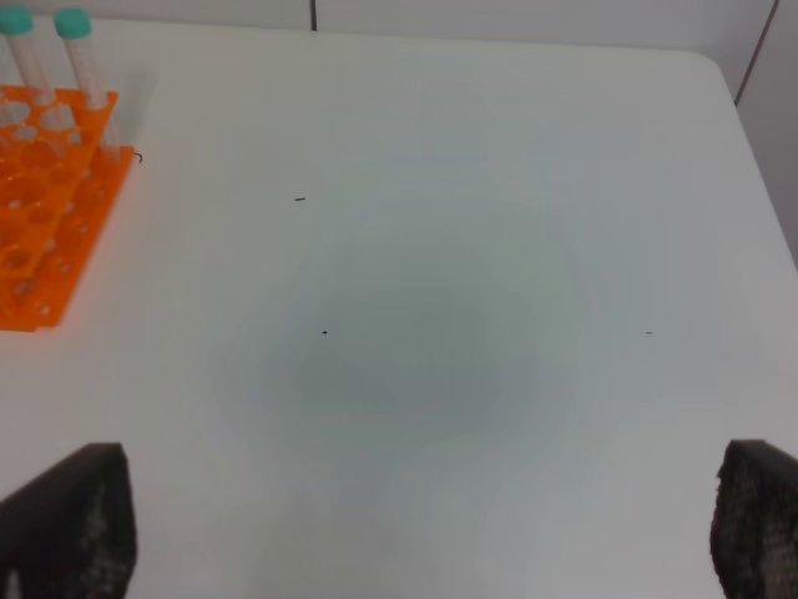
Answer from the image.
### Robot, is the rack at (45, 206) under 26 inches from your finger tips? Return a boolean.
True

